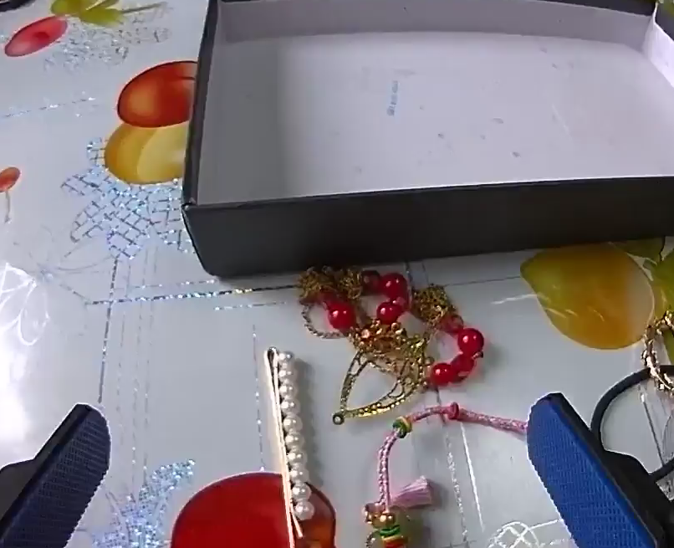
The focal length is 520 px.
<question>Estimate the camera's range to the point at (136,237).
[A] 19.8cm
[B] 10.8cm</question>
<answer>[A] 19.8cm</answer>
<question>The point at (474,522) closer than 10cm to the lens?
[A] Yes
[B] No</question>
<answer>[B] No</answer>
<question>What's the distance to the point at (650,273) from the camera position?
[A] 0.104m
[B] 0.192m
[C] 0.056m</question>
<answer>[B] 0.192m</answer>
